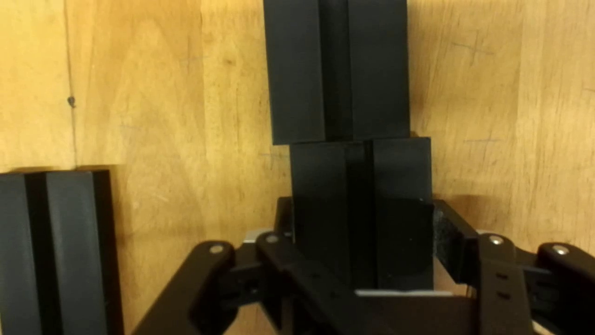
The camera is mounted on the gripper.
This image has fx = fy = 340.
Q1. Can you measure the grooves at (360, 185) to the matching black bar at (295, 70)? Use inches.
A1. Estimated: 2.4 in.

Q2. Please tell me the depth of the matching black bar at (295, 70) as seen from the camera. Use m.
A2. Roughly 0.146 m from the viewpoint.

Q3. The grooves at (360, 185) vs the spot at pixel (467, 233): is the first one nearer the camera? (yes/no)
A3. No.

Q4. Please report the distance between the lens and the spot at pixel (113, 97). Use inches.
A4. Around 7.2 in.

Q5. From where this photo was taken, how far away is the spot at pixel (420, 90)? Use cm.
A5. Maybe 16.5 cm.

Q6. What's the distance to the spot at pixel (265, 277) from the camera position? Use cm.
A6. 11.6 cm or so.

